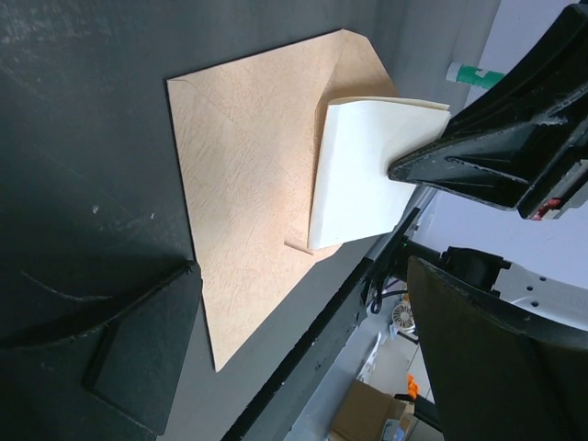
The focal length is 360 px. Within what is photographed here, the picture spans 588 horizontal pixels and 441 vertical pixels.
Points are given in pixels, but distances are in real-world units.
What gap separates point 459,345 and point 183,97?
0.110m

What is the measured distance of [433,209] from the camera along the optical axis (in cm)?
77.5

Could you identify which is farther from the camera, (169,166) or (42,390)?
(169,166)

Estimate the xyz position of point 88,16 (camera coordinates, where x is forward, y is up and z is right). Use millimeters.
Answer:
(82, 47, -48)

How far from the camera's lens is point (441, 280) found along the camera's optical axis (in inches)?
4.47

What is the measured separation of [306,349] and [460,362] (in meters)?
0.285

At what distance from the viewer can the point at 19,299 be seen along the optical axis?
9.4cm

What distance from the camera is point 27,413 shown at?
0.061 meters

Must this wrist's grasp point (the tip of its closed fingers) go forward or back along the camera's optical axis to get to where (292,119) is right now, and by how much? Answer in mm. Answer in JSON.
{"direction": "forward", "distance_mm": 24}

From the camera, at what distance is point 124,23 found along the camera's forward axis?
3.50 inches

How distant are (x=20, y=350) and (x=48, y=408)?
15mm

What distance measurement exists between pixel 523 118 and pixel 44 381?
0.214 meters

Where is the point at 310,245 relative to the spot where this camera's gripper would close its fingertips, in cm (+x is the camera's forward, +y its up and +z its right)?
(9.9, 0.2, 0.7)

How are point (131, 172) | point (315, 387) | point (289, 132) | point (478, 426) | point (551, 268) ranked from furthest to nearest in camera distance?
point (551, 268), point (315, 387), point (289, 132), point (131, 172), point (478, 426)

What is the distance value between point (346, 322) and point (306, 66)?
1.180ft

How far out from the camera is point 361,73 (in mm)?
206

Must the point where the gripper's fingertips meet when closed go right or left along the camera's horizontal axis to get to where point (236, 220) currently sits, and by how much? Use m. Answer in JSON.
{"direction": "left", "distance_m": 0.030}

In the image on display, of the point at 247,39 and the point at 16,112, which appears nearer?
the point at 16,112

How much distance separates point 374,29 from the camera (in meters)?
0.209

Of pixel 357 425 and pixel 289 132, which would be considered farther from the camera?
pixel 357 425

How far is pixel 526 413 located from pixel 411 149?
0.172 meters

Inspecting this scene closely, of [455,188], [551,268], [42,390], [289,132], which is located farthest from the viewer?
[551,268]

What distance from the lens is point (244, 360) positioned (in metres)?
0.237

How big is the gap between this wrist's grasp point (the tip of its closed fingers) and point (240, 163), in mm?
50

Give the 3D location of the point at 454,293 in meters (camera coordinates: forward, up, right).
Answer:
(0.102, -0.021, 0.044)

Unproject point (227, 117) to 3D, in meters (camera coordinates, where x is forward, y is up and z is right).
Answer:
(0.134, 0.039, -0.027)

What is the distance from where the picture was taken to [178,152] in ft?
0.395
